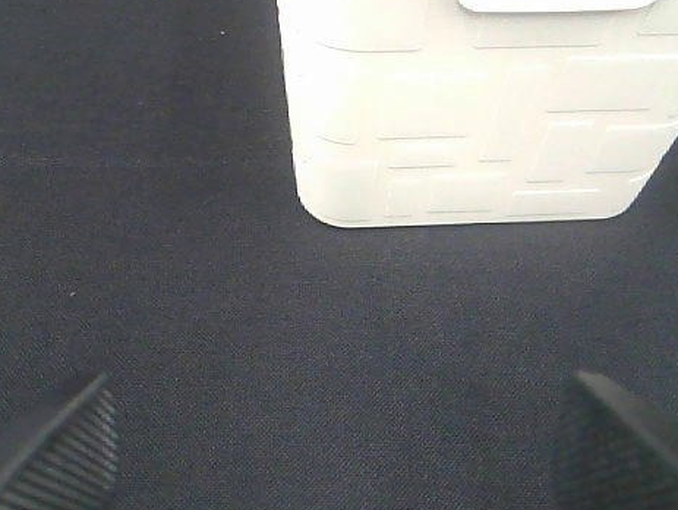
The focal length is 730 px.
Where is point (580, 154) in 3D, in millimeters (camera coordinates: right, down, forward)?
(122, -51, 370)

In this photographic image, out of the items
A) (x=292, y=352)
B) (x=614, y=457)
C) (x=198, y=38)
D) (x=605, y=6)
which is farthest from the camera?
(x=198, y=38)

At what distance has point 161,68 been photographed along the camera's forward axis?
485mm

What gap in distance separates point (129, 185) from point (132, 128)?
0.047 m

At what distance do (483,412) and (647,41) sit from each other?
0.180 meters

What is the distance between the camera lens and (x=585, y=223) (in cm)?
42.5

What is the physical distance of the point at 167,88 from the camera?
18.67 inches

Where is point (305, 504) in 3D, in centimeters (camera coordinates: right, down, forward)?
(-1.5, 10.8, 32.1)

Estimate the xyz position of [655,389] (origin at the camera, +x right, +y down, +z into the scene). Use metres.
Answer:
(0.155, 0.065, 0.364)

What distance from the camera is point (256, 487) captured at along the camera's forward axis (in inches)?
12.78

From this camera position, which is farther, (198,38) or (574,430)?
(198,38)

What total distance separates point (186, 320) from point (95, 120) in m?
0.159

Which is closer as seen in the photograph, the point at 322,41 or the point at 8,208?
the point at 322,41

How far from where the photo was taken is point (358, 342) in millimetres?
370

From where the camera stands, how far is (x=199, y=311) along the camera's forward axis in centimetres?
37.5

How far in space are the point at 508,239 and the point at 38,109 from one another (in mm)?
297

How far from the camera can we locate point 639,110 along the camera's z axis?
34.5 centimetres

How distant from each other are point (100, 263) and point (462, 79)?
21.0 centimetres

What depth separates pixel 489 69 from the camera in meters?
0.315

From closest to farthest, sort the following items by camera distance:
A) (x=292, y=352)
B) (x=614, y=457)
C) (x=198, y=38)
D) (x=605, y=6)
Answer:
1. (x=614, y=457)
2. (x=605, y=6)
3. (x=292, y=352)
4. (x=198, y=38)

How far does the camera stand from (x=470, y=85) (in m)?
0.322

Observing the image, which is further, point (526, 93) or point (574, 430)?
point (526, 93)

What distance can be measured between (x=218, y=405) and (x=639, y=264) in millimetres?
240
